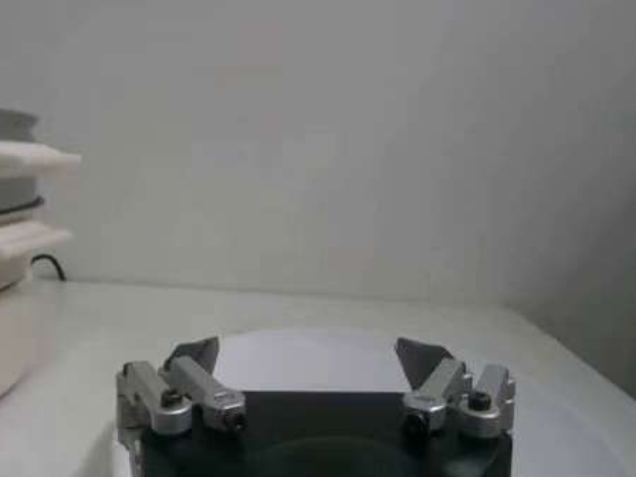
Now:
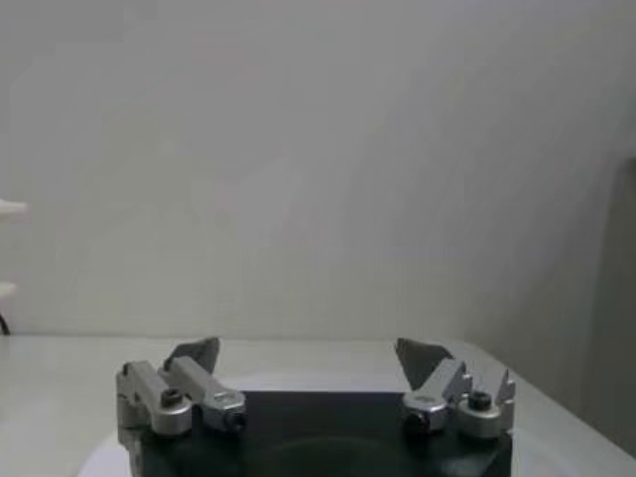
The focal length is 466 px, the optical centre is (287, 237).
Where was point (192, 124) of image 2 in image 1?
[238, 78]
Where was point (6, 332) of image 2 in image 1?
[62, 278]
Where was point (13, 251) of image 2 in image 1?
[68, 202]
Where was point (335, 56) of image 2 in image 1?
[388, 6]
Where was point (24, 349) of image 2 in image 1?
[80, 294]
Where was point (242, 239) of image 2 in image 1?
[285, 195]
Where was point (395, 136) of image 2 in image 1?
[447, 93]
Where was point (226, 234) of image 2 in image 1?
[270, 191]
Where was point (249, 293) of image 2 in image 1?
[291, 249]
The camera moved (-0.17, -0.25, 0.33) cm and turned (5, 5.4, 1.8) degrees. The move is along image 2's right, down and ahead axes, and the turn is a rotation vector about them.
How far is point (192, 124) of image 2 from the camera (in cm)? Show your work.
Match in image 1: (238, 78)
Lens distortion: small
With the camera's turn undone = (238, 78) rotated by (-5, -5.4, -1.8) degrees = (191, 123)
Shift in x = 191 - 192 = -1 px, too small to triangulate
Depth ≈ 62.4 cm
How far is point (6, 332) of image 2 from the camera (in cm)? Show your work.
Match in image 1: (62, 278)
Lens distortion: small
With the camera's turn undone = (62, 278) rotated by (-5, -5.4, -1.8) degrees = (4, 331)
Shift in x = 4 - 6 = -2 px, too small to triangulate
Depth ≈ 63.2 cm
